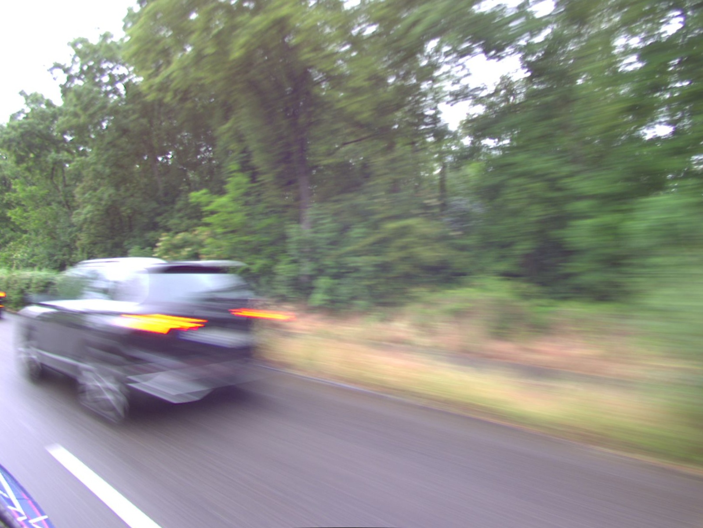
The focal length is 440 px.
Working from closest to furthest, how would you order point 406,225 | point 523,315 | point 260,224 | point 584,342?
point 584,342
point 523,315
point 406,225
point 260,224

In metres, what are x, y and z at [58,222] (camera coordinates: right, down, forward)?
(-26.94, -3.69, 40.21)

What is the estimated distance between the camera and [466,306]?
10517 millimetres

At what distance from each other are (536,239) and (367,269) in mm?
4932

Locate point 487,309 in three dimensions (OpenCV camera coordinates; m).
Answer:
(3.16, 1.02, 10.16)

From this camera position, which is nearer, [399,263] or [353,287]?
[399,263]

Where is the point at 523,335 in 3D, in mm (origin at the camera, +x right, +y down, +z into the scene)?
(3833, 1550, 9773)

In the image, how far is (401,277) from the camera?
1371 cm

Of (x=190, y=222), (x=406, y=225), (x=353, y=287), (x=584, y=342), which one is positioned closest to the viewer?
(x=584, y=342)

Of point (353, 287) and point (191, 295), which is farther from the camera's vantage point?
point (353, 287)

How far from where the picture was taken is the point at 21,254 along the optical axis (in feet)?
144

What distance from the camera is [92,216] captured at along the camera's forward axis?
90.9 ft

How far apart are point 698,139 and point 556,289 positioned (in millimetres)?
5222

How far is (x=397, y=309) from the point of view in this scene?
13472 mm

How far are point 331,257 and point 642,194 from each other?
28.8ft

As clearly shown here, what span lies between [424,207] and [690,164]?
7798 mm

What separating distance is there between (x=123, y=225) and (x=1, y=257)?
682 inches

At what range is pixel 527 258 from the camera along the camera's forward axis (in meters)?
14.6

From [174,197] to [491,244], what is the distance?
72.0ft

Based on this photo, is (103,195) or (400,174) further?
(103,195)

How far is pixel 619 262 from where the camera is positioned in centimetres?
1073

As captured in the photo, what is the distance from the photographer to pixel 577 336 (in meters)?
9.76

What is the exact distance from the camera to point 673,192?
8936mm
